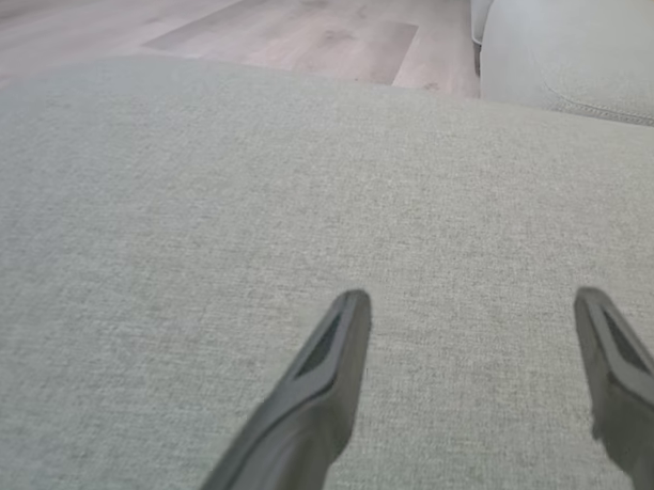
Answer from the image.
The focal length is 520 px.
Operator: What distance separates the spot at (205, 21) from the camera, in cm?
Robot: 198.5 centimeters
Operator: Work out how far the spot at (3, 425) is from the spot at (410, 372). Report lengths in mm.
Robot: 121 millimeters
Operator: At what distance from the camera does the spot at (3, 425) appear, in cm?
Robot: 17.5 centimeters
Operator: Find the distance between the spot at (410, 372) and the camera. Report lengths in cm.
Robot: 18.1 centimeters
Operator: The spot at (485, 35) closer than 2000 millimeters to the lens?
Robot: Yes
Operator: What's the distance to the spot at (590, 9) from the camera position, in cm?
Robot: 96.7 centimeters
